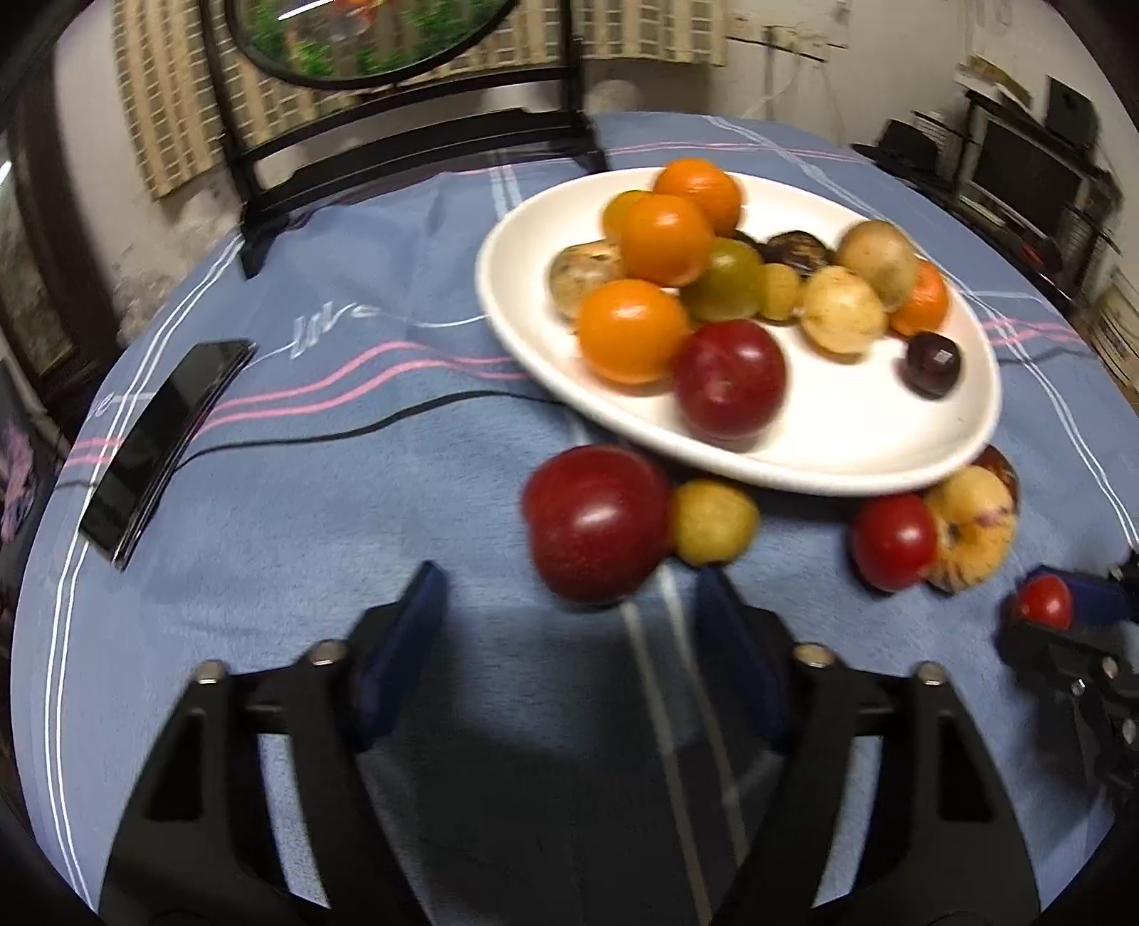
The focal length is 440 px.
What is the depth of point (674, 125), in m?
0.426
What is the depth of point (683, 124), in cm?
42.7
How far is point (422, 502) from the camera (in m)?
0.139
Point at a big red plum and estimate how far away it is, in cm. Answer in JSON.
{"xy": [595, 524], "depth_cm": 9.6}
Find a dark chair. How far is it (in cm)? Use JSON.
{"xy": [399, 150], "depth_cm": 32.6}
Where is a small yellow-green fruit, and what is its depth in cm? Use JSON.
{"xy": [712, 521], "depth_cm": 10.8}
